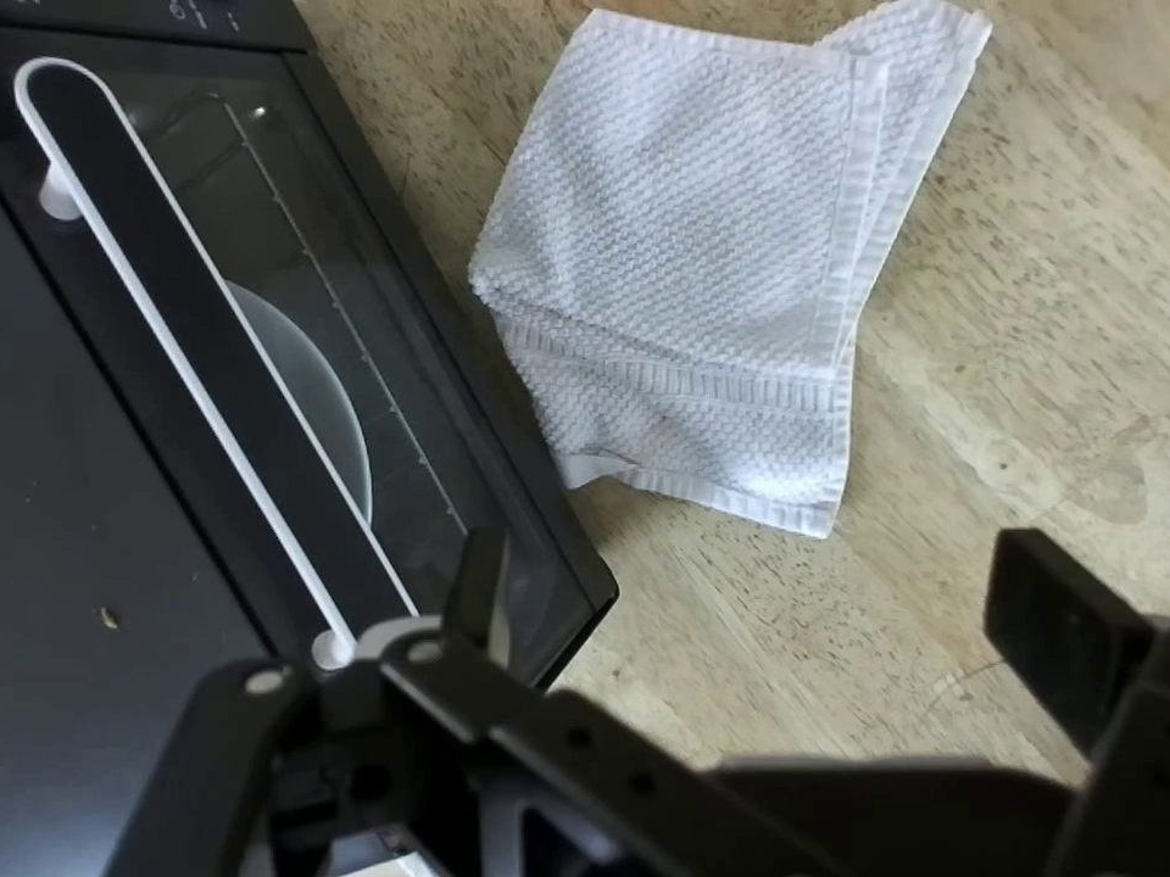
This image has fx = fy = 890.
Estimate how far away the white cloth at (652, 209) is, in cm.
38.0
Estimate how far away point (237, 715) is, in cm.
10.0
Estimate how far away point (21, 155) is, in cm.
25.0
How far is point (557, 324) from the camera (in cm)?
39.8
